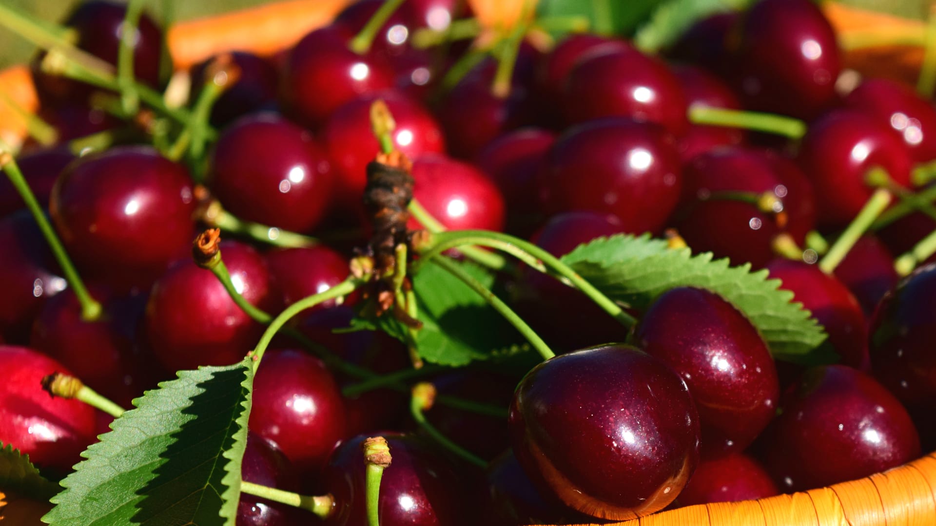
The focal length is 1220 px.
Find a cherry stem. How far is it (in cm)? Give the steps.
Pixel: (523, 253)
Endpoints: (435, 234), (635, 320)
Size in pixels = √((635 − 435)² + (320 − 234)²) = 218 px
Physical size ≈ 2.6 cm
Distance from the camera = focal length × physical size ÷ size in pixels = 1220 × 2.6 ÷ 218 = 14.6 cm
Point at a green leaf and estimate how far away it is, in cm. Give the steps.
Pixel: (683, 269)
Endpoints: (578, 246), (824, 332)
Size in pixels = √((824 − 578)² + (332 − 246)²) = 261 px
Physical size ≈ 3.2 cm
Distance from the camera = focal length × physical size ÷ size in pixels = 1220 × 3.2 ÷ 261 = 15.0 cm
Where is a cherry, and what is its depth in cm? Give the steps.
Pixel: (606, 430)
Endpoints: (514, 399), (697, 460)
Size in pixels = √((697 − 514)² + (460 − 399)²) = 193 px
Physical size ≈ 2.1 cm
Distance from the camera = focal length × physical size ÷ size in pixels = 1220 × 2.1 ÷ 193 = 13.3 cm
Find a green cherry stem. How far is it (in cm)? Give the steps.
Pixel: (748, 121)
Endpoints: (689, 112), (805, 129)
Size in pixels = √((805 − 689)² + (129 − 112)²) = 117 px
Physical size ≈ 2.0 cm
Distance from the camera = focal length × physical size ÷ size in pixels = 1220 × 2.0 ÷ 117 = 20.9 cm
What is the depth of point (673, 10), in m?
0.253
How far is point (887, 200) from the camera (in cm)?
19.2
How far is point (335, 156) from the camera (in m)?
0.196
